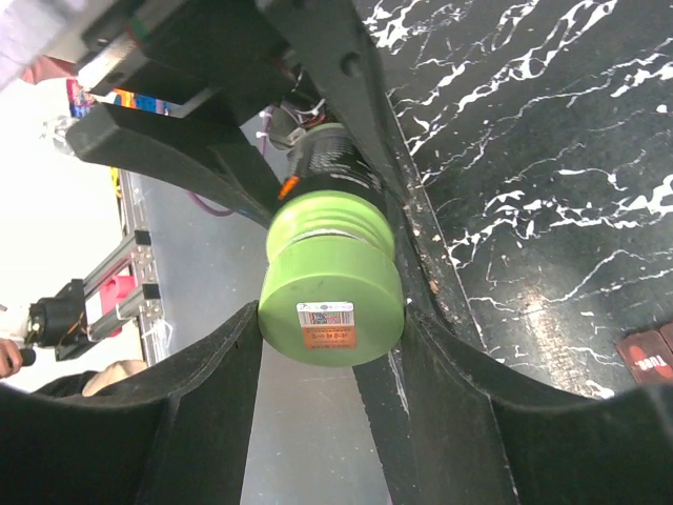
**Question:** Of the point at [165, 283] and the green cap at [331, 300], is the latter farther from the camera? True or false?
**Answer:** false

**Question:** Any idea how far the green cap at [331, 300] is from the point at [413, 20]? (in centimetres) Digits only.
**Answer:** 42.5

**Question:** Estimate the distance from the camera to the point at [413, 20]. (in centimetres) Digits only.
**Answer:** 44.4

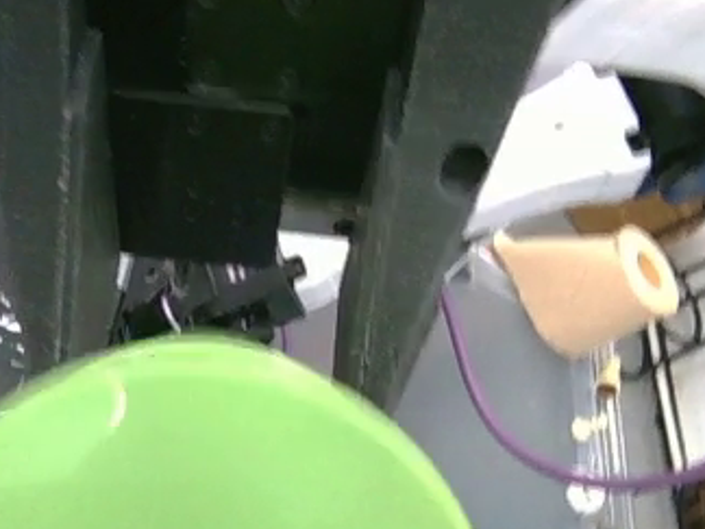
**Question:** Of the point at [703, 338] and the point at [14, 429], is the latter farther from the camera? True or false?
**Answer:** false

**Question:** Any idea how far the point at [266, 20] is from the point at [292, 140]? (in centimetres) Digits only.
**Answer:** 2.7

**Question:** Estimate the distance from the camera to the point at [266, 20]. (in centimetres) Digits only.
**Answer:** 15.6

